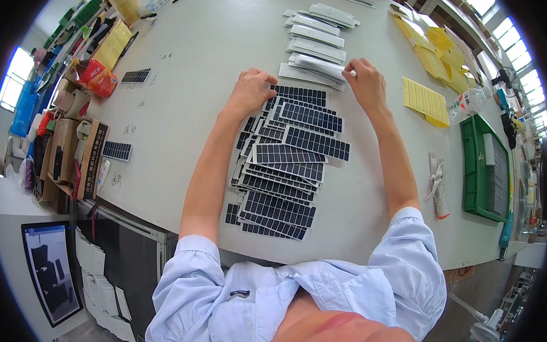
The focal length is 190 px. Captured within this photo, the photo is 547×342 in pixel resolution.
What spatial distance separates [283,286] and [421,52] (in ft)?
2.545

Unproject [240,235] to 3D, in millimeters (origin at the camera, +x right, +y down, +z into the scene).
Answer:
(-65, 125, 342)

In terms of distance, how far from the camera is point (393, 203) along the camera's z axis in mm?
318

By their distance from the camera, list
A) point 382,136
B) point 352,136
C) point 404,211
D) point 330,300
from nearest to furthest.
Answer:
1. point 330,300
2. point 404,211
3. point 382,136
4. point 352,136

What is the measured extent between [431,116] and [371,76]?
0.286 metres

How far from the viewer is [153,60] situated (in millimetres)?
387

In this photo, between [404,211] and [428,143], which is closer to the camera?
[404,211]

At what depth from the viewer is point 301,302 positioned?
198mm

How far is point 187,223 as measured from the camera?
0.277m

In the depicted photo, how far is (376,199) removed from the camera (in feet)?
1.174

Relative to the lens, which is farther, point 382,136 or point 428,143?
point 428,143

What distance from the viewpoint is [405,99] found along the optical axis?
15.25 inches

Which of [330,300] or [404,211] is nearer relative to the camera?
[330,300]

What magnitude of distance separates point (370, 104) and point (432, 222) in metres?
0.362

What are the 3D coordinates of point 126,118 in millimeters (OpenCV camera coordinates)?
(-398, -149, 374)

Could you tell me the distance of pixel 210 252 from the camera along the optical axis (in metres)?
0.238

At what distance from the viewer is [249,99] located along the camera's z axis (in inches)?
12.24

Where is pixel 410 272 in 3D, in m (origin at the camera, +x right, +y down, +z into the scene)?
(0.164, 0.119, 0.150)

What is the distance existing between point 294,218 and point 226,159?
0.531ft

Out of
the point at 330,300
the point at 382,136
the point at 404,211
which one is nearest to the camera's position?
the point at 330,300

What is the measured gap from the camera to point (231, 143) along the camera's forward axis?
0.313 metres

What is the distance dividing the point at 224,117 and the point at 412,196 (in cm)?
38.3

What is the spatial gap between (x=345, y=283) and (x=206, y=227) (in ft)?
0.754
